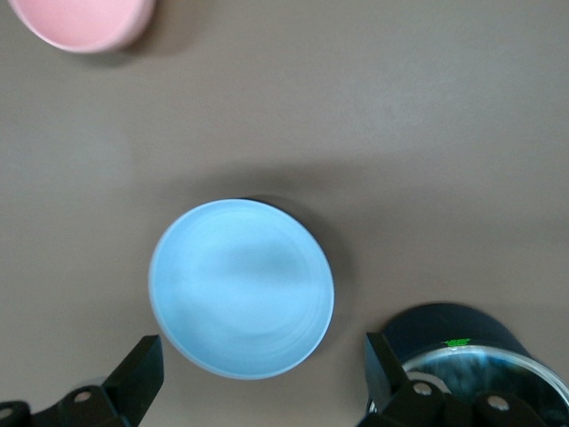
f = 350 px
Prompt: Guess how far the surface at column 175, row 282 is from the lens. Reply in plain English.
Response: I'd estimate 387 millimetres.

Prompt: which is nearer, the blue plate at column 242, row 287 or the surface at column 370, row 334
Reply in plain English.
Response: Pretty sure it's the surface at column 370, row 334.

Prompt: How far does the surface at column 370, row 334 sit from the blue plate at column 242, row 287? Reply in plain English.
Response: About 263 millimetres.

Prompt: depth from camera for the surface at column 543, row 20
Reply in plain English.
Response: 290 millimetres, roughly.

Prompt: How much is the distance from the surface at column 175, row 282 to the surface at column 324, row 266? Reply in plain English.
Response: The distance is about 169 millimetres.

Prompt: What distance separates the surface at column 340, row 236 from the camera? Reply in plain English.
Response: Depth: 361 millimetres.

